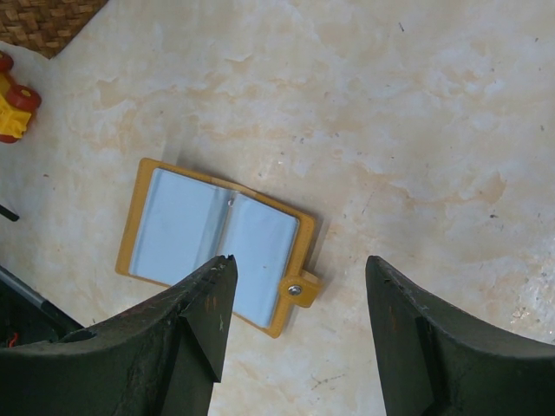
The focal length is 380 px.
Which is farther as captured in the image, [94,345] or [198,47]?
[198,47]

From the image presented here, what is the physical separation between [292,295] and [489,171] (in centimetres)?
15.6

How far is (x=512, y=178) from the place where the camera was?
0.226 metres

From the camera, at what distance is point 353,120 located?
0.271 meters

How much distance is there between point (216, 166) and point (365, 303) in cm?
16.7

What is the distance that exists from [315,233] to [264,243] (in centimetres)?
4.0

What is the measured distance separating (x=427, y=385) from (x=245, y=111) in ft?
0.892

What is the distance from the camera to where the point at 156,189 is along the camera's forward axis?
12.30 inches

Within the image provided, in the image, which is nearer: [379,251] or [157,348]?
[157,348]

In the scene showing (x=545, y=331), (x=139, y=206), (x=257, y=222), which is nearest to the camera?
(x=545, y=331)

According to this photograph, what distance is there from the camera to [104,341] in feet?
0.227

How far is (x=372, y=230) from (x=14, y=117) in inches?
15.11

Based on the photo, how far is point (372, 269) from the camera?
130 millimetres

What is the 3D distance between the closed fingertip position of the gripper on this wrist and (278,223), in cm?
13.7

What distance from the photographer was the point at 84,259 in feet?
1.339

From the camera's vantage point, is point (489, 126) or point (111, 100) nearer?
point (489, 126)

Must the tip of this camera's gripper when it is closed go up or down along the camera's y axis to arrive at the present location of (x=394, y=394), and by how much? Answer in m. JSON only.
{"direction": "down", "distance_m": 0.029}

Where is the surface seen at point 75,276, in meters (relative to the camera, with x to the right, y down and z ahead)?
(-0.214, 0.073, 0.416)

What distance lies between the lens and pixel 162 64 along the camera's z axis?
0.348m

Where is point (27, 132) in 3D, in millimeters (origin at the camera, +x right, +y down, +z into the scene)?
(-279, -85, 440)

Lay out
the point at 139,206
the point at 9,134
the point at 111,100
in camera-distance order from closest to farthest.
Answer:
the point at 139,206
the point at 111,100
the point at 9,134

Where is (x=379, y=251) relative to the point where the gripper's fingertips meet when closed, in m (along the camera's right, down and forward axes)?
(0.066, 0.010, 0.118)

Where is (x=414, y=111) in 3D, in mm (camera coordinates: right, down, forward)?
(95, -67, 251)

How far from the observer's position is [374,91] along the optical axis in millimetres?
263

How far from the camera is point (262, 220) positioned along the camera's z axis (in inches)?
11.57

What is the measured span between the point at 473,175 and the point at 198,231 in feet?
0.697

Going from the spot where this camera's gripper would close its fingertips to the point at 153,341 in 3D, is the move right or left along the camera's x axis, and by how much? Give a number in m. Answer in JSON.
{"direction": "left", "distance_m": 0.031}
